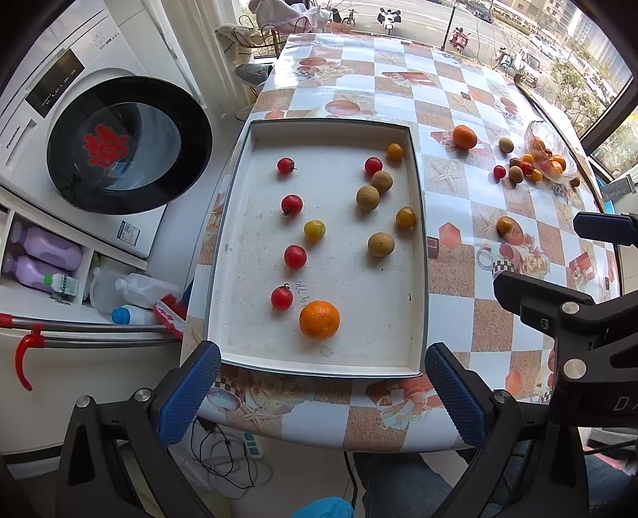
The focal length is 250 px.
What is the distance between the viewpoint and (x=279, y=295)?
0.763 ft

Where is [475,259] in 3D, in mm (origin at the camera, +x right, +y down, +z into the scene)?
(186, -16, 255)

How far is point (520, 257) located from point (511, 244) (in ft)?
0.07

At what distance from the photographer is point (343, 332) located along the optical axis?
9.47 inches

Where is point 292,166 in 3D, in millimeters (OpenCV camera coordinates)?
(-35, -127, 275)

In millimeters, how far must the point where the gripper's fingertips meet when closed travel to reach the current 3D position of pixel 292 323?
119

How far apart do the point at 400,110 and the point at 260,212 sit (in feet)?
0.89

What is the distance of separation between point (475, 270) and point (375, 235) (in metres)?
0.13

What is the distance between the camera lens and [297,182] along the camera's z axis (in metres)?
0.28

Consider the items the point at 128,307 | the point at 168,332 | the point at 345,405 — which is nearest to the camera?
the point at 345,405

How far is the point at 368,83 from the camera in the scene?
32.9 cm

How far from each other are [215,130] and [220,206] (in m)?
1.05

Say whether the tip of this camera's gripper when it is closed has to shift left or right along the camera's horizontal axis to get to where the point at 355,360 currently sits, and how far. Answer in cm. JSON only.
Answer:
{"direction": "right", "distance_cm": 3.5}

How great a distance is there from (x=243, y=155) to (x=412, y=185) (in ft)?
0.68

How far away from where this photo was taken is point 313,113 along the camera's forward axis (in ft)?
1.03

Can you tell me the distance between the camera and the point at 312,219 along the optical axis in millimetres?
269

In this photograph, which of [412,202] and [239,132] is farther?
[239,132]

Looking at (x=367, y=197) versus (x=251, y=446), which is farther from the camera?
(x=251, y=446)

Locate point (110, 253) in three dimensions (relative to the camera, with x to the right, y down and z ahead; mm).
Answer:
(-764, -69, 647)

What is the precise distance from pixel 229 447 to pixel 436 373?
3.138 feet

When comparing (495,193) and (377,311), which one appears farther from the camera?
(495,193)

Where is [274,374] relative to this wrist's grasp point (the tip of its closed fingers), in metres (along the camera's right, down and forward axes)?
(-0.048, 0.070, 0.103)

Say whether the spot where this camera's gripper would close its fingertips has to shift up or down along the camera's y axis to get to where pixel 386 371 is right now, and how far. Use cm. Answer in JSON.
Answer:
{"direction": "down", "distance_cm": 6.5}

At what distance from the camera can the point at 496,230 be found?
26.2 centimetres

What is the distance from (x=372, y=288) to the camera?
250 millimetres

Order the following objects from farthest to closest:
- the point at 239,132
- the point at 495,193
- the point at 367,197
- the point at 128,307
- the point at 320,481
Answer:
the point at 239,132
the point at 320,481
the point at 128,307
the point at 495,193
the point at 367,197

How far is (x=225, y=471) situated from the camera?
0.68 metres
